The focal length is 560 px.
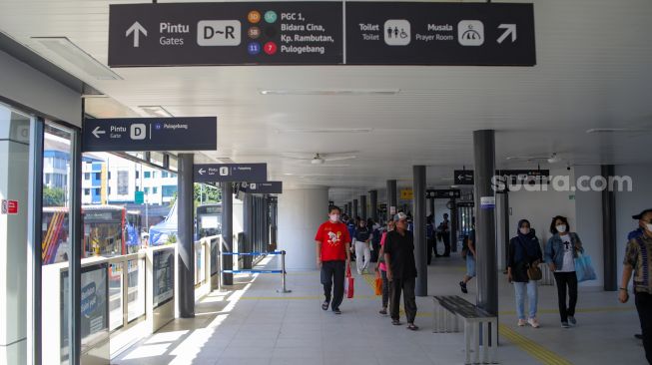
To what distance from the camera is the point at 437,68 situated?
4.74 meters

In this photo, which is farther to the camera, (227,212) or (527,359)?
(227,212)

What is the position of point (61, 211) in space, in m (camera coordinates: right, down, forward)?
(-2.55, 0.28, 5.43)

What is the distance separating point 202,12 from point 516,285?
6887 mm

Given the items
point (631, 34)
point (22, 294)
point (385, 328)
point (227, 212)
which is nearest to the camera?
point (631, 34)

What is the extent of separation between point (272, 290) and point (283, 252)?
1.09 meters

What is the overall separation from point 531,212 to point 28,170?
42.9ft

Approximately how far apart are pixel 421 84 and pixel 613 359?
409 cm

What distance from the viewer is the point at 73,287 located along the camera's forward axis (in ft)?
18.2

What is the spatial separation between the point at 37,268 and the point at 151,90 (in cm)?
192

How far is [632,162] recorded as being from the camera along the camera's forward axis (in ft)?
41.0

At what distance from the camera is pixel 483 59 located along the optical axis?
3.04m

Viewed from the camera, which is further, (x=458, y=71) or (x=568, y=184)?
(x=568, y=184)

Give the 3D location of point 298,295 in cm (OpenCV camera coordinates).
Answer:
(-61, 245, 1218)

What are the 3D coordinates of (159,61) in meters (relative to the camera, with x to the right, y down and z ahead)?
(-0.91, -0.66, 3.06)

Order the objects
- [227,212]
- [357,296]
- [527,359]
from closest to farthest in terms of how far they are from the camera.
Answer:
[527,359]
[357,296]
[227,212]

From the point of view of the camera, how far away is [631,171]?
12805mm

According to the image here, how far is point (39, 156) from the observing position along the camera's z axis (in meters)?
4.89

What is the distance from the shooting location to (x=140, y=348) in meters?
7.35

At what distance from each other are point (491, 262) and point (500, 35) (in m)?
5.11

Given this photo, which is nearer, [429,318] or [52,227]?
[52,227]

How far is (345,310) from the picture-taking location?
397 inches

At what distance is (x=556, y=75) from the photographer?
500 centimetres
